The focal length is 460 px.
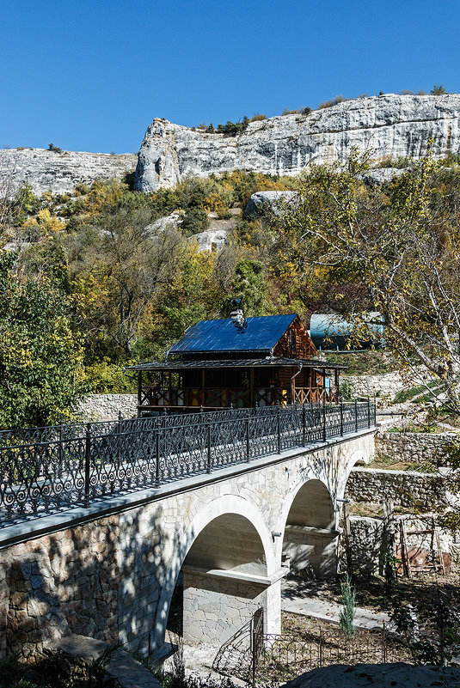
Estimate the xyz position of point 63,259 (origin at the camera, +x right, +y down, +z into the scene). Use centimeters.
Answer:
(-890, -449, 2441)

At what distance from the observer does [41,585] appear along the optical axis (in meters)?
4.65

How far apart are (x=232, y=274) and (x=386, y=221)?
75.7ft

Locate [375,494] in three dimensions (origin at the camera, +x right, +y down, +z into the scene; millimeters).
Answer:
(5602, 5801, 17641)

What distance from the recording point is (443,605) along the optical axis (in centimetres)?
478

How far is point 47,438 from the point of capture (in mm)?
8227

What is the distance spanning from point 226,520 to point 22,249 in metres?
10.8

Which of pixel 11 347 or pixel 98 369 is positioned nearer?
pixel 11 347

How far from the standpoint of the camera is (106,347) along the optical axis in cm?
3125

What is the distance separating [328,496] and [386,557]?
2.37m

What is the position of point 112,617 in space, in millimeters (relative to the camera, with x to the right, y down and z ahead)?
(-1427, 3323, 5543)

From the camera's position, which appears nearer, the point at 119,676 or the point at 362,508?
the point at 119,676

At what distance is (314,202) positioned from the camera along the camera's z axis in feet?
43.6

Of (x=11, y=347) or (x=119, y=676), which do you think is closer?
(x=119, y=676)

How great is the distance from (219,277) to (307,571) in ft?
80.0

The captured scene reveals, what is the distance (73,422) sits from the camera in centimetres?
1378

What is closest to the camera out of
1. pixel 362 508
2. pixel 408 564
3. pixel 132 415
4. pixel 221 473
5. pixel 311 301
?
pixel 221 473

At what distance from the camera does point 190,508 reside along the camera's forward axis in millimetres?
7223

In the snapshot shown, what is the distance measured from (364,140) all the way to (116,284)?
48711 mm

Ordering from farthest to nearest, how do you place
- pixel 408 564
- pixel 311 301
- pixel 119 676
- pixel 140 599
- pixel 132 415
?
pixel 311 301, pixel 132 415, pixel 408 564, pixel 140 599, pixel 119 676

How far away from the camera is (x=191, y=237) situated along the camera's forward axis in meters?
43.6

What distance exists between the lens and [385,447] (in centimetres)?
2059

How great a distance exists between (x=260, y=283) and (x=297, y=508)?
2037 cm
